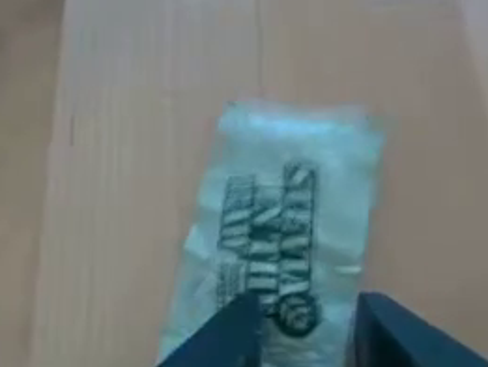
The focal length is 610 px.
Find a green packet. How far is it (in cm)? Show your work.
Pixel: (288, 188)
Endpoints: (186, 244), (359, 273)
Size in the image = sqrt((359 - 186)^2 + (273 - 244)^2) = 175 px
True size ≈ 3.4 cm
Distance from the camera = focal length * true size / size in the image = 610 * 3.4 / 175 = 11.9 cm
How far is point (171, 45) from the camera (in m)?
0.14
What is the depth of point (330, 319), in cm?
11.0
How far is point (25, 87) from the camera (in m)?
0.14
